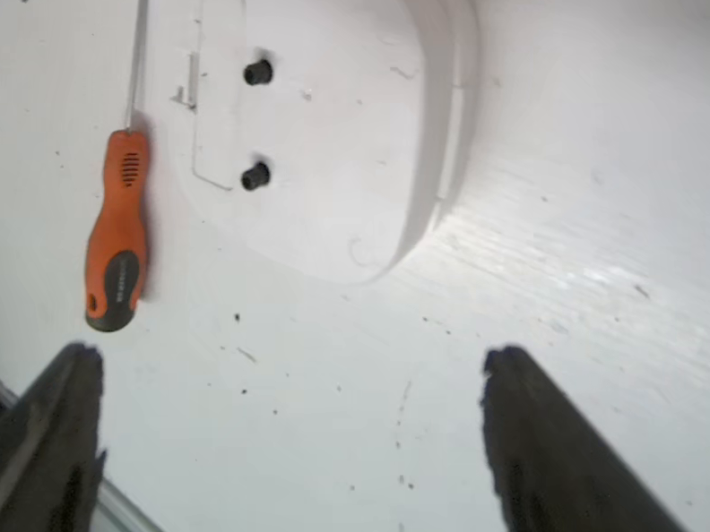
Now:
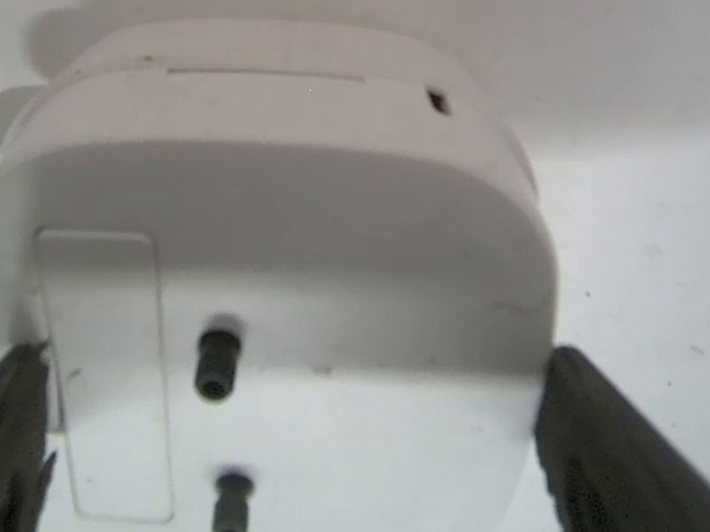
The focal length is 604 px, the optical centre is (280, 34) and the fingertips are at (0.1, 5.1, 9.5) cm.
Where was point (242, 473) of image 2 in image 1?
[265, 163]
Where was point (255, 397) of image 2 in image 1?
[276, 107]
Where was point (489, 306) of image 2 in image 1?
[388, 69]
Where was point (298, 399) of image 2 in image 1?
[295, 115]
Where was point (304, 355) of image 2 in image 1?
[300, 84]
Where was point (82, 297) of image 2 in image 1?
[214, 27]
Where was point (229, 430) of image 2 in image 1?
[262, 127]
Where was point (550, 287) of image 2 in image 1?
[421, 64]
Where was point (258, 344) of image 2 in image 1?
[280, 72]
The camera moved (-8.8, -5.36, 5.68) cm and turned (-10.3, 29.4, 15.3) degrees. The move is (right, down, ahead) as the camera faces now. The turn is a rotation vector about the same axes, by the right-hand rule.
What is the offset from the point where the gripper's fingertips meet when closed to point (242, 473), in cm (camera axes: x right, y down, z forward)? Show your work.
In image 1: (265, 163)
Lens distortion: small
Without the rotation = (265, 163) rotated by (10.3, -29.4, -15.3) degrees = (-45, 107)
Parallax in y = 107 − 473 = -366 px
Pixels from centre = 107 − 34 = 73 px
Depth = (focal length × move down − pixels from centre × move ahead) ÷ parallax = (604 × (-5.36) − 73 × 5.68) ÷ (-366) = (-3237.44 − 414.64) ÷ (-366) = -3652.08 ÷ (-366) = 10.0 cm
Right of the camera ≈ -0.6 cm
Down from the camera ≈ 6.8 cm
From the fingertips = (right, down, depth) − fingertips = (-0.6, 6.8, 10.0) − (0.1, 5.1, 9.5) = (-0.7, 1.7, 0.5) cm
Between the fingers? maybe
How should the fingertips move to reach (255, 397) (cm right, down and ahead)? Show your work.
In image 1: (276, 107)
Lens distortion: small
Without the rotation = (276, 107) rotated by (10.3, -29.4, -15.3) degrees = (-53, 44)
Parallax in y = 44 − 397 = -353 px
Pixels from centre = 44 − 34 = 10 px
Depth = (focal length × move down − pixels from centre × move ahead) ÷ parallax = (604 × (-5.36) − 10 × 5.68) ÷ (-353) = (-3237.44 − 56.8) ÷ (-353) = -3294.24 ÷ (-353) = 9.3 cm
Right of the camera ≈ -0.4 cm
Down from the camera ≈ 5.2 cm
From the fingertips = (right, down, depth) − fingertips = (-0.4, 5.2, 9.3) − (0.1, 5.1, 9.5) = (-0.5, 0.1, -0.2) cm
Between the fingers? yes
